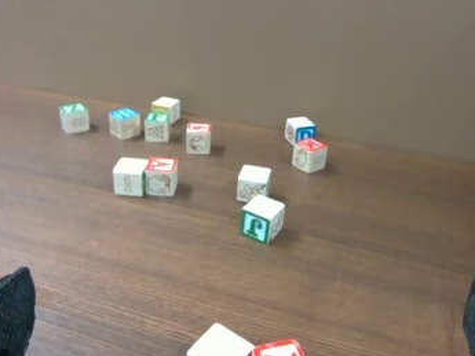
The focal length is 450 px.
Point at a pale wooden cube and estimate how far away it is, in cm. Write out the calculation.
Pixel: (131, 167)
Endpoints: (127, 194), (131, 158)
Span in the image = sqrt((131 - 127)^2 + (194 - 158)^2) = 36 px
Real span: about 3.7 cm
Distance = focal length * real span / span in the image = 450 * 3.7 / 36 = 46.2 cm
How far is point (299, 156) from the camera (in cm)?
54.0
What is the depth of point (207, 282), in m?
0.359
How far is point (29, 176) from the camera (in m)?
0.486
